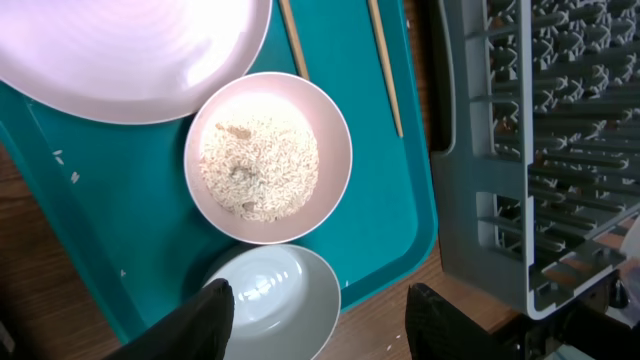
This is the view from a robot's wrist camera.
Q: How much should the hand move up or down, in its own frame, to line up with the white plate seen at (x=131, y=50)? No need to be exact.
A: up 6cm
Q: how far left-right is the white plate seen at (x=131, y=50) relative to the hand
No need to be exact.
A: left 13cm
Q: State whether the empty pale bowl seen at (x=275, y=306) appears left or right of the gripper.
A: left
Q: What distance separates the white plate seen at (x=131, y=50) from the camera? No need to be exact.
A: 22cm
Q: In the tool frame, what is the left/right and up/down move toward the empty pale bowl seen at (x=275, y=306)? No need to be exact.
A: left 4cm, down 16cm
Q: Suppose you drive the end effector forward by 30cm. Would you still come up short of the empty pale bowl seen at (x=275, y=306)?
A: no
